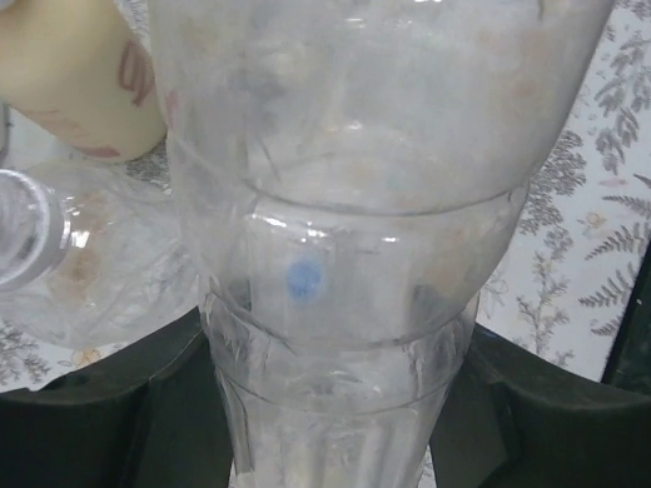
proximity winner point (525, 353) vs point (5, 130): point (525, 353)
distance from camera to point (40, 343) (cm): 31.6
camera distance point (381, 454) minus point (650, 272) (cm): -24.7
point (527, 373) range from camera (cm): 8.0
